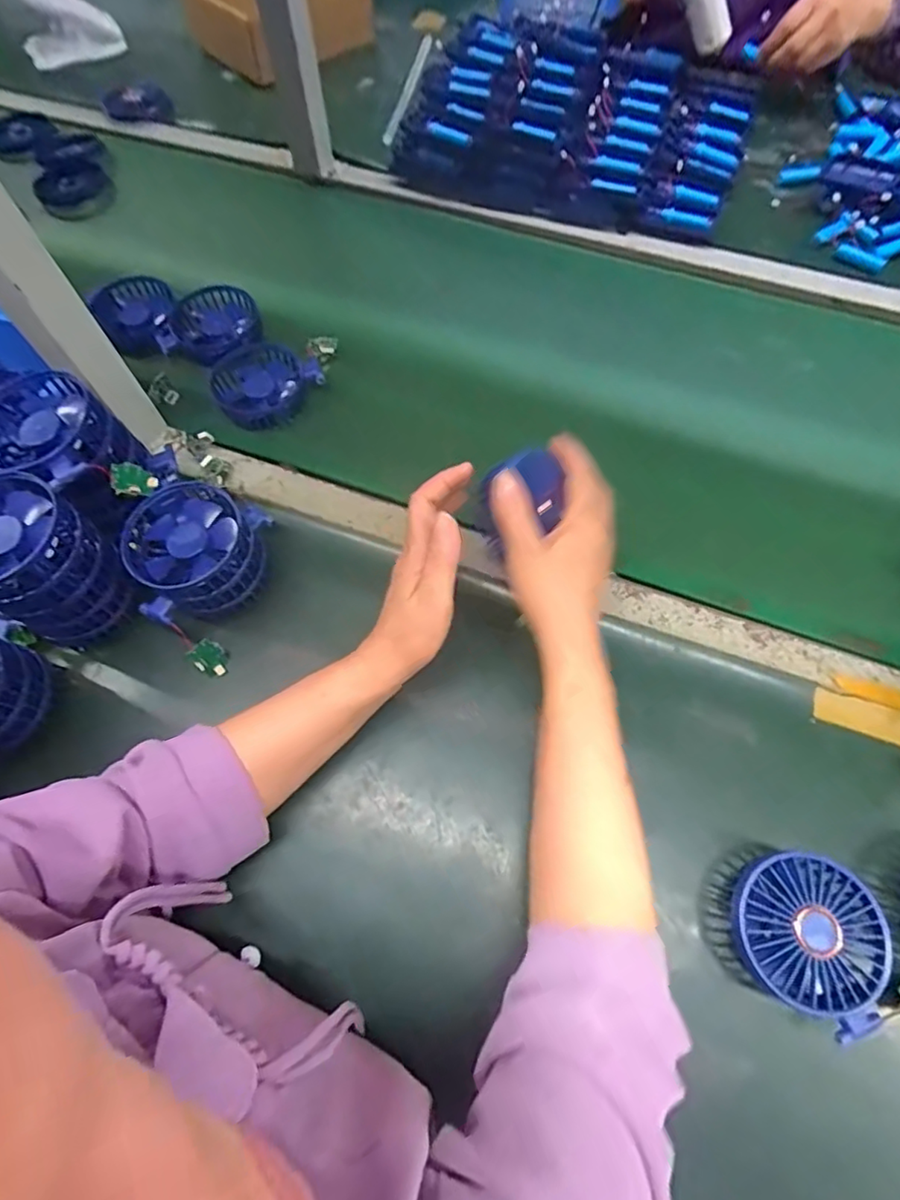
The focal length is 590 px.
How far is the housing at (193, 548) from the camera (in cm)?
47.9
